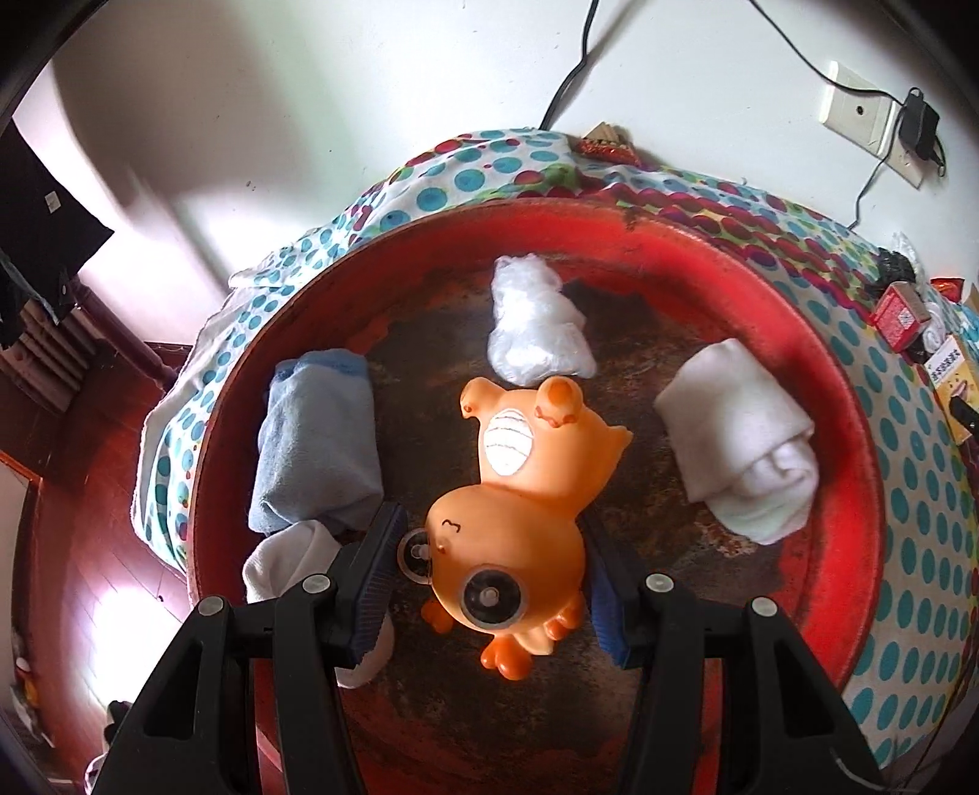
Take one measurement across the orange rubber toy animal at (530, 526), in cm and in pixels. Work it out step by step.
Real span ≈ 4.1 cm
Edge pixels: (437, 501), (582, 540)
Span in the image = √((582 − 437)² + (540 − 501)²) = 150 px
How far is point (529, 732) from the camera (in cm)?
10.9
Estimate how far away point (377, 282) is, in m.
0.210
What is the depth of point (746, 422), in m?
0.116
